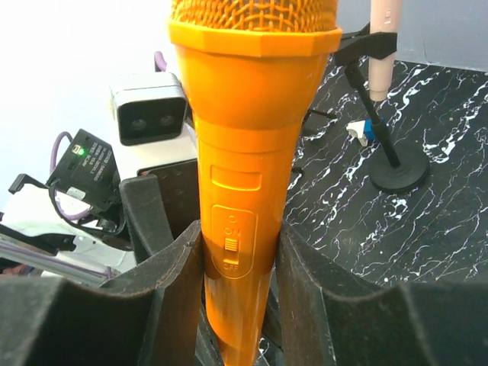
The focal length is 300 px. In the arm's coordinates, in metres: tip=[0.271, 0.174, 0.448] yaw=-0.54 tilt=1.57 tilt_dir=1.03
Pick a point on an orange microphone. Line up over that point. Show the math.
Orange microphone: at (253, 56)
Where the gripper would land: (417, 363)
Offset right in the image ≈ 0.056 m, ignoring height (the point only appears left of the landing spot because of the viewpoint)
Offset up in the image ≈ -0.012 m, ignoring height (the point only appears above the landing spot because of the viewpoint)
Image right, in the arm's axes = (cos(yaw), sin(yaw)) = (cos(-0.54), sin(-0.54)) = (0.858, -0.514)
Image up, in the arm's axes = (-sin(yaw), cos(yaw)) = (0.514, 0.858)
Move = offset right × image right + offset up × image up = 0.056 × (0.858, -0.514) + (-0.012) × (0.514, 0.858) = (0.042, -0.039) m
Target = tip + move = (0.271, 0.174) + (0.042, -0.039) = (0.313, 0.135) m
Length of the move = √(0.042² + (-0.039)²) = 0.057 m
Lined up before moving (within 0.02 m)? 0.057 ≥ 0.02, so no
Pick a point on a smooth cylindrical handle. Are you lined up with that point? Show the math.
Smooth cylindrical handle: at (385, 11)
Where the gripper would land: (417, 363)
Offset right in the image ≈ 0.135 m, ignoring height (the point only appears left of the landing spot because of the viewpoint)
Offset up in the image ≈ 0.299 m
Image right, in the arm's axes = (cos(yaw), sin(yaw)) = (cos(-0.54), sin(-0.54)) = (0.858, -0.514)
Image up, in the arm's axes = (-sin(yaw), cos(yaw)) = (0.514, 0.858)
Move = offset right × image right + offset up × image up = 0.135 × (0.858, -0.514) + 0.299 × (0.514, 0.858) = (0.270, 0.187) m
Target = tip + move = (0.271, 0.174) + (0.270, 0.187) = (0.541, 0.361) m
Length of the move = √(0.270² + 0.187²) = 0.328 m
Lined up (within 0.02 m)? 0.328 ≥ 0.02, so no
